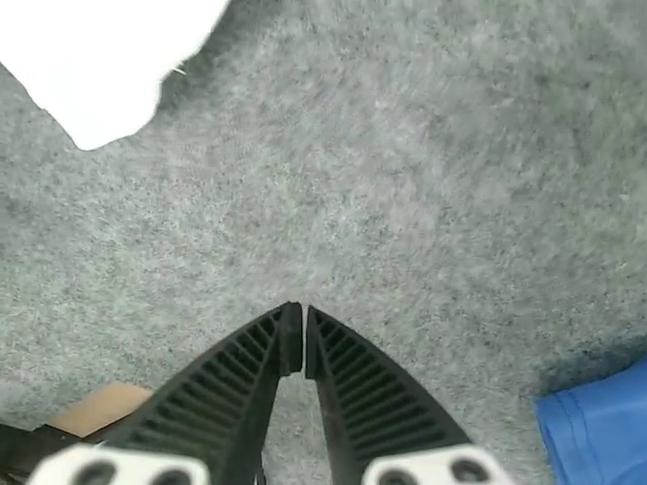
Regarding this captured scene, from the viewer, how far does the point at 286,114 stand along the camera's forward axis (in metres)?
0.202

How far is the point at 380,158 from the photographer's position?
0.684ft

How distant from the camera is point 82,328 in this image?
0.809 ft

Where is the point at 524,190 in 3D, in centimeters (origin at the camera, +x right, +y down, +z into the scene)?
(9.5, -2.2, 21.4)

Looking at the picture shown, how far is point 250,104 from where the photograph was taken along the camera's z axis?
20.0 centimetres

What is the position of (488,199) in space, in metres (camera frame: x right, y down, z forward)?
(0.079, -0.018, 0.216)

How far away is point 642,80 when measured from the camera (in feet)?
0.638

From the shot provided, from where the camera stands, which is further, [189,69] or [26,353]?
[26,353]

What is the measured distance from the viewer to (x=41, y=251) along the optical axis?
229 mm

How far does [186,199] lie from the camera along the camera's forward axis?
0.713ft

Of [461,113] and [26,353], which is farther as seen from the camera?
[26,353]

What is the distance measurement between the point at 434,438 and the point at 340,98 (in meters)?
0.151

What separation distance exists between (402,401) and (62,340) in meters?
0.222

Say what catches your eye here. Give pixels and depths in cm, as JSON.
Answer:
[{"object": "blue shirt", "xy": [596, 434], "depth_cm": 23.5}]

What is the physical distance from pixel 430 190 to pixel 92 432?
0.809 ft

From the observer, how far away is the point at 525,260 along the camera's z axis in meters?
0.228

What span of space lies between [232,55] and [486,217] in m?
0.137
